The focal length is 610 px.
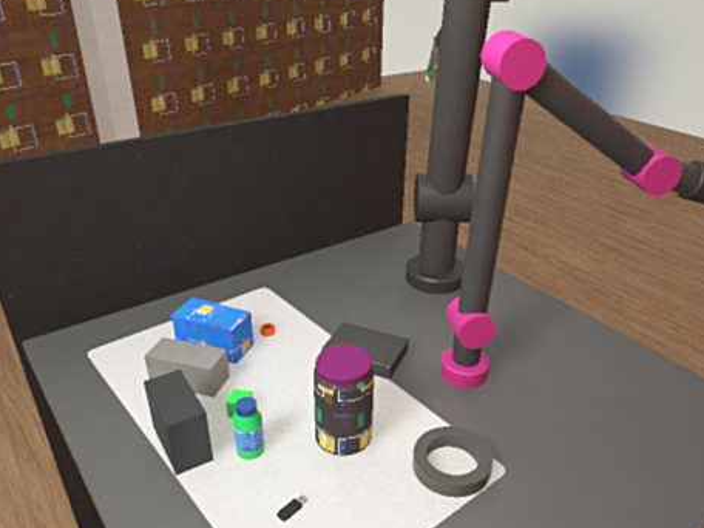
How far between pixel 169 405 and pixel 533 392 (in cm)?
58.4

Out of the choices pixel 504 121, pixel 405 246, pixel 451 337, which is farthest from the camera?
pixel 405 246

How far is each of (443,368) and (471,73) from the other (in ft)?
1.65

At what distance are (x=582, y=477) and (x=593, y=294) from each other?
194.3cm

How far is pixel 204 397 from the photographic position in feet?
3.29

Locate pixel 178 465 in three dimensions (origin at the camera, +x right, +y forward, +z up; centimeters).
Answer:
(-24.2, 84.8, -28.1)

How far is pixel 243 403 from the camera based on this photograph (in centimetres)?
85.7

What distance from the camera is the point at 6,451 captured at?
1824 mm

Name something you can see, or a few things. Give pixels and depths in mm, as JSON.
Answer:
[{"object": "block", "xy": [193, 363], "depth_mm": 987}, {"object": "bottle", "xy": [249, 429], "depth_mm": 854}, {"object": "box", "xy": [179, 422], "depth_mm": 819}]

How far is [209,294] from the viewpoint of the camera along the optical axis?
1.29 metres

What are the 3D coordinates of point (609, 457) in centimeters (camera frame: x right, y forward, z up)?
(38.2, 88.8, -28.8)

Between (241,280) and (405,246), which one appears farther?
(405,246)

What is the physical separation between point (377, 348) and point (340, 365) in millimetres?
243

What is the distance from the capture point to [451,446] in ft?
2.97

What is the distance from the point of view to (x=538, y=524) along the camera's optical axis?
2.575 ft

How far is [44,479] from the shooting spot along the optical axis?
173.1 cm

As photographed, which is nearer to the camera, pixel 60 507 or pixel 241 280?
pixel 241 280

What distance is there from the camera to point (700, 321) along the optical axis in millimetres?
2463
